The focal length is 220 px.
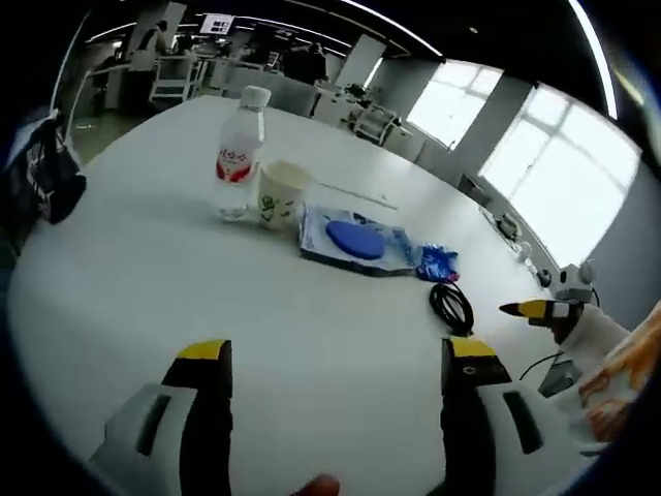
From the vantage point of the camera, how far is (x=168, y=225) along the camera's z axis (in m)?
0.221

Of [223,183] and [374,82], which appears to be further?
[374,82]

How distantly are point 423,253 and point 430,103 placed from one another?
4.244 metres

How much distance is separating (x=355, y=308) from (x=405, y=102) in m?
5.071

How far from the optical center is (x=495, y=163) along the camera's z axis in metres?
2.074

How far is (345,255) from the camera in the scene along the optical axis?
0.316 meters

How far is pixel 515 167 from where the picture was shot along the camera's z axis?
1.806m

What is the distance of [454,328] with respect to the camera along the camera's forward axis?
0.307m

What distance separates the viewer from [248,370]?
0.163m

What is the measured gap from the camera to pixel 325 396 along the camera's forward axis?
0.175m

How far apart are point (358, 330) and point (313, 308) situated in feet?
0.200

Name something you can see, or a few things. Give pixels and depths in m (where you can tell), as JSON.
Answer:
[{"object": "blue disc", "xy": [355, 240], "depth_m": 0.344}, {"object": "paper cup", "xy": [282, 196], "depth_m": 0.257}, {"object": "dark bag", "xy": [38, 176]}, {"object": "coiled black cable", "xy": [450, 308]}, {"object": "small blue wrapper", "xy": [438, 262], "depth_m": 0.414}, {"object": "clear water bottle", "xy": [239, 155]}]

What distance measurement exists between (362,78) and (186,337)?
20.093 feet

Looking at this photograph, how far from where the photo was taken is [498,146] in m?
2.004

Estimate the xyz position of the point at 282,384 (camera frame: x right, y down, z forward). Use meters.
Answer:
(-0.050, 0.128, 0.167)

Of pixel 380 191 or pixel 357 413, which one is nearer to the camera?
pixel 357 413

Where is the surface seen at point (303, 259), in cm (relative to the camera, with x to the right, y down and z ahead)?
(-4.4, 1.9, 28.7)
